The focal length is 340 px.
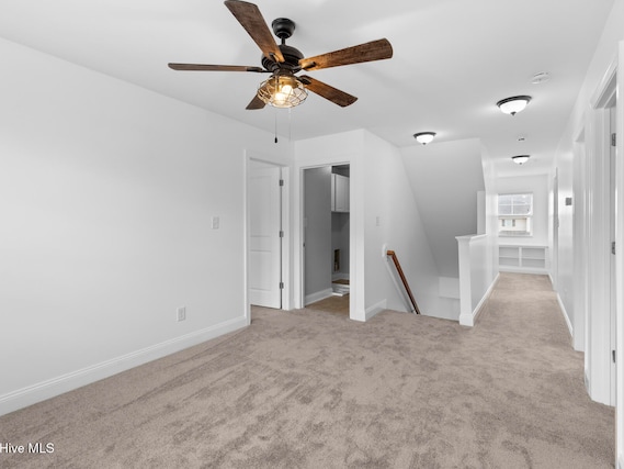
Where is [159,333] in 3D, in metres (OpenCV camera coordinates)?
(-1.42, 0.92, 3.17)

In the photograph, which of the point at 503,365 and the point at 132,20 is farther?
the point at 503,365

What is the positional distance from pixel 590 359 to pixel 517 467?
1.18 m

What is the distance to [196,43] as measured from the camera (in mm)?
2290

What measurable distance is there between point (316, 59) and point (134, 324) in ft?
8.49

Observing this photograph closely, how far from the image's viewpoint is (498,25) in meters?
2.14

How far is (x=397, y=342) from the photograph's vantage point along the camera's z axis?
356 centimetres

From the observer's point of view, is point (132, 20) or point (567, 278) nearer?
point (132, 20)

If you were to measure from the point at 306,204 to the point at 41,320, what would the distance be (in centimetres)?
366

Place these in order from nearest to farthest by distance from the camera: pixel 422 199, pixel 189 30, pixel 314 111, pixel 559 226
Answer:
pixel 189 30 → pixel 314 111 → pixel 559 226 → pixel 422 199

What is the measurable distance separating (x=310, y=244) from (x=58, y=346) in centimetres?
361

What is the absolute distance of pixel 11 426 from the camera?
6.84 feet

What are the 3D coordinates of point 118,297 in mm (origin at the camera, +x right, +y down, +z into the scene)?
(-1620, 523, 2842)

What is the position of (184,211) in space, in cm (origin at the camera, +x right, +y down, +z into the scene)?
(-126, -23, 337)

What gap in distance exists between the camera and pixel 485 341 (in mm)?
3618

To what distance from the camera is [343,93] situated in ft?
7.12

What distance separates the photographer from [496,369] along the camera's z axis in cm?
293

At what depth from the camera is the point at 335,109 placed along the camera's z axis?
3.54m

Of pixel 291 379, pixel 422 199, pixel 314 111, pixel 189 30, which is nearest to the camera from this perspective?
pixel 189 30

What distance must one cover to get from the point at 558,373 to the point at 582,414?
2.18 ft

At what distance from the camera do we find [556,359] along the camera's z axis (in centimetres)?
313

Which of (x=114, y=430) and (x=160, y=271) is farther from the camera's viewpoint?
(x=160, y=271)

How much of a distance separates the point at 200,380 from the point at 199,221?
1.55 meters
